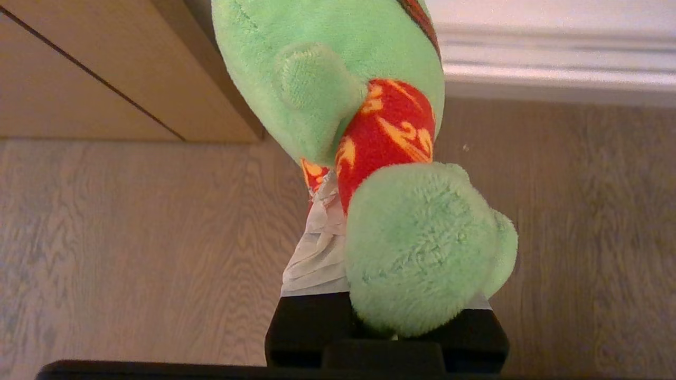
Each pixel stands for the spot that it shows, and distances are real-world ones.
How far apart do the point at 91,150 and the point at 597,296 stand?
106.6cm

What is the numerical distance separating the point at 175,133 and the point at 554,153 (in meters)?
0.755

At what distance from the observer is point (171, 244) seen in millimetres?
693

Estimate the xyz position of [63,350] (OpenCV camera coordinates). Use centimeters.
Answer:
(-54.1, 30.5, 66.8)

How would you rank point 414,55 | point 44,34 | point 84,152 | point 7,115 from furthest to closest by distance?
point 84,152
point 7,115
point 44,34
point 414,55

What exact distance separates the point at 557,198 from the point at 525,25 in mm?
343

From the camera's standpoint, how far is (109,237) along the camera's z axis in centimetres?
70.4

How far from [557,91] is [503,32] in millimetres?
161

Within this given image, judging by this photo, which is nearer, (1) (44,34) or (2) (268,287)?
(1) (44,34)

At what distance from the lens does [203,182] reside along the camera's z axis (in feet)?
2.341

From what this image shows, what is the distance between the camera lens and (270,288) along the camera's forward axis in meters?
0.663

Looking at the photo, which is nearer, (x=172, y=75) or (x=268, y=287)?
(x=172, y=75)

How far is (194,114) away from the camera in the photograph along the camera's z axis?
1.874 ft

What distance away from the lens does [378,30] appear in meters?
0.140

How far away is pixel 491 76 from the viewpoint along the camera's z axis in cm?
65.8

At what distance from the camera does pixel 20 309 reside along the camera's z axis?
27.21 inches

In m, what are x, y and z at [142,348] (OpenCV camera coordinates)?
(-0.380, 0.296, 0.659)

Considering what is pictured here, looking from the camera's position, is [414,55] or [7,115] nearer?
[414,55]

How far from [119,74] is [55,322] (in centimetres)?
55.1

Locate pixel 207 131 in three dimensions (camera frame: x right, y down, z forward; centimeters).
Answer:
(-24.9, -12.2, 64.8)

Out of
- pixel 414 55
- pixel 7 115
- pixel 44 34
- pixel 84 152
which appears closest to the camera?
pixel 414 55

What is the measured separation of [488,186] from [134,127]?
687mm

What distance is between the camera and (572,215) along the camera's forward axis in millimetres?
662
